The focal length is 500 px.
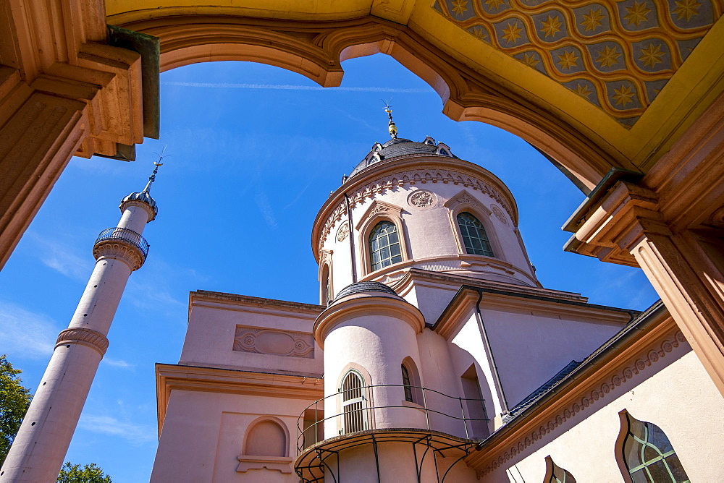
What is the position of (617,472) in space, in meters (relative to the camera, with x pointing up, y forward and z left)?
(-3.36, 7.27, -3.72)

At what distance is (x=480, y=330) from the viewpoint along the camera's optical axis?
39.6 feet

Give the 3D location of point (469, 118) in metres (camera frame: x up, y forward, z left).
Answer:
(1.21, 4.91, -1.05)

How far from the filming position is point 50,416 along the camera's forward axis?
15.6 metres

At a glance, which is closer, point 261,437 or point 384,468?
point 384,468

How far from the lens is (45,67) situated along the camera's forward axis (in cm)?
284

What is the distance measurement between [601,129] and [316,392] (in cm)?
1187

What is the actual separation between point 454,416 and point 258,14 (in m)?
10.2

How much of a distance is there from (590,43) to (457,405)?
968 centimetres

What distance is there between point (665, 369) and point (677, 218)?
4.33 meters

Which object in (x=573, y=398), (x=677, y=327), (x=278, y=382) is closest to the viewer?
(x=677, y=327)

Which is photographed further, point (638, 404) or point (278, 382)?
point (278, 382)

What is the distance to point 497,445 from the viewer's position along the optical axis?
32.6 ft

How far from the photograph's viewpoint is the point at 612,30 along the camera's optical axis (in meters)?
4.08

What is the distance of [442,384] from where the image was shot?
1252cm

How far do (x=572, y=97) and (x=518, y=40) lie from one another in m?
0.71

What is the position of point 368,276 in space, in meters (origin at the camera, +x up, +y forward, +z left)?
(-1.23, 17.56, -0.22)

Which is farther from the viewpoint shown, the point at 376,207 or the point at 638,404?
the point at 376,207

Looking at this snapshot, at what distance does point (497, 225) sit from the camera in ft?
62.7

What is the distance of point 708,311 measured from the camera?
3.24 metres

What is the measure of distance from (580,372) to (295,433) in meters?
8.29

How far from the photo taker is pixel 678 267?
349 centimetres

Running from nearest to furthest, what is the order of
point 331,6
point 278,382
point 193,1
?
1. point 193,1
2. point 331,6
3. point 278,382
